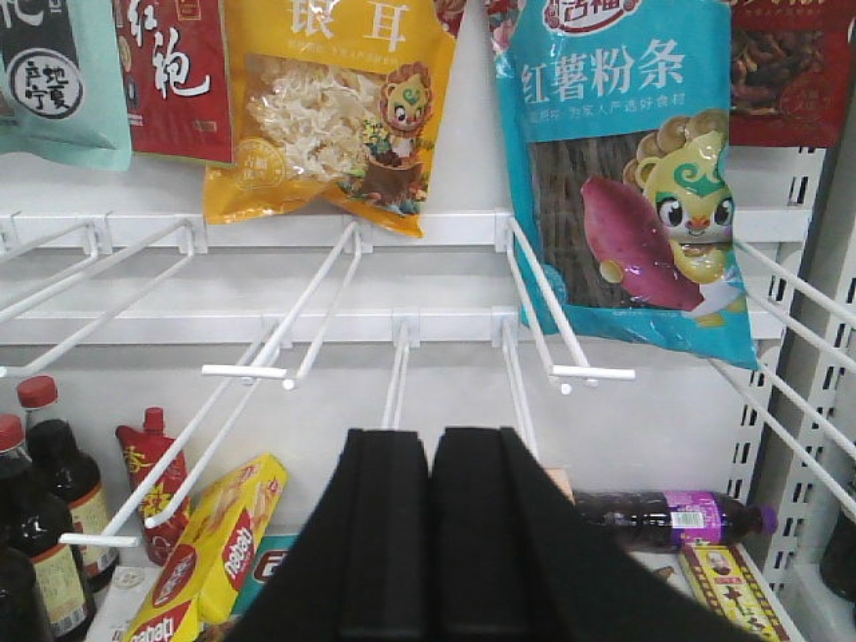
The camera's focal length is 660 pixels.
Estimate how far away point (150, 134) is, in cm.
53.7
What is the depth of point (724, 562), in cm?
66.8
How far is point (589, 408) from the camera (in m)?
0.695
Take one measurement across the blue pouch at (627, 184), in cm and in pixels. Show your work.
Actual size ≈ 16.9 cm
Edges: (513, 193), (722, 177)
Apparent size = √((722 − 513)² + (193 − 177)²) = 210 px
